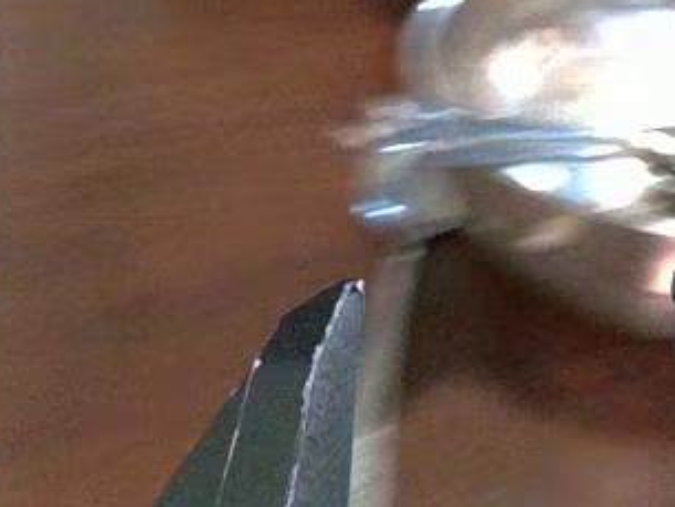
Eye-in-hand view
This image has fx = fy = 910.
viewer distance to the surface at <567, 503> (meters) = 0.238
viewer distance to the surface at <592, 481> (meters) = 0.242
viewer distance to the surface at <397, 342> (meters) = 0.280
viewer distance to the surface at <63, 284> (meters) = 0.315
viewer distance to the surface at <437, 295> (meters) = 0.293
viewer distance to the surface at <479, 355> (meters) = 0.274
